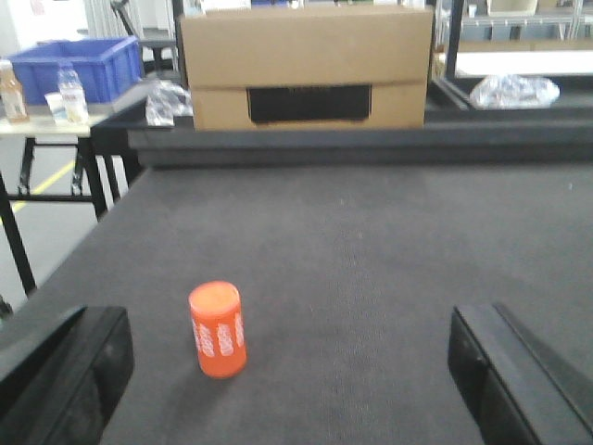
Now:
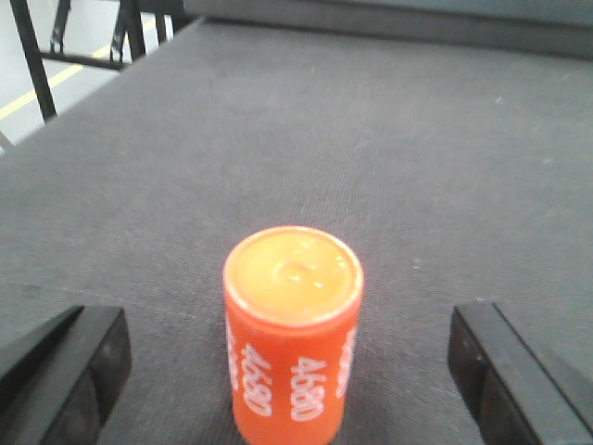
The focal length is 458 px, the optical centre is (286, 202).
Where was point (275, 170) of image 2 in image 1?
[211, 262]
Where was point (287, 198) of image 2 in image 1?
[218, 277]
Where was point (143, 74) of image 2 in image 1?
[121, 215]
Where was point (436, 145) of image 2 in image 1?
[302, 234]
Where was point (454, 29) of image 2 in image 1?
[320, 155]
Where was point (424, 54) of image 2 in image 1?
[302, 175]
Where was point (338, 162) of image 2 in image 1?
[246, 253]
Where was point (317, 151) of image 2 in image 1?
[234, 248]
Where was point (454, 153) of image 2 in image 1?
[312, 238]
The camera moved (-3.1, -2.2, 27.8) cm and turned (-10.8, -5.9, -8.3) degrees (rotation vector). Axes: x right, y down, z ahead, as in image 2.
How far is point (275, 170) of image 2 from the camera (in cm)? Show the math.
Same point in image 1: (211, 262)
Lens distortion: small
Without the rotation = (211, 262) rotated by (10.8, 5.9, 8.3) degrees = (257, 167)
Parallax in x = 257 - 275 = -18 px
Pixels from centre = 257 - 286 = -29 px
Depth = (focal length * move right - pixels from centre * move ahead) / parallax = (458 * (-3.1) - (-29) * 27.8) / (-18) = (-1419.8 - (-806.2)) / (-18) = -613.6 / (-18) = 34.1 cm
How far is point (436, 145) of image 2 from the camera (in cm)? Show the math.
Same point in image 1: (302, 234)
Lens distortion: small
Without the rotation = (302, 234) rotated by (10.8, 5.9, 8.3) degrees = (351, 153)
Parallax in x = 351 - 436 = -85 px
Pixels from centre = 351 - 286 = 65 px
Depth = (focal length * move right - pixels from centre * move ahead) / parallax = (458 * (-3.1) - 65 * 27.8) / (-85) = (-1419.8 - 1807) / (-85) = -3226.8 / (-85) = 38.0 cm
